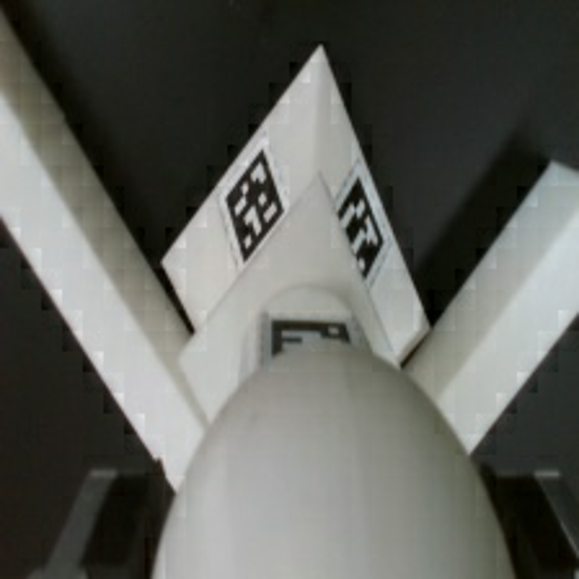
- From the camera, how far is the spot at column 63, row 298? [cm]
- 15.6 centimeters.
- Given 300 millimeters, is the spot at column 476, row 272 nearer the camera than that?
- Yes.
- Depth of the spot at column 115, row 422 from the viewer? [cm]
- 20.0 centimeters.
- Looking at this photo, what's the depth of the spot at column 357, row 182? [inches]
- 6.7 inches.
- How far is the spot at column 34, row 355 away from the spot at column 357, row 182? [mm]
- 157 millimeters.
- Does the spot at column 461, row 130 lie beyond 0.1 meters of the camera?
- Yes.
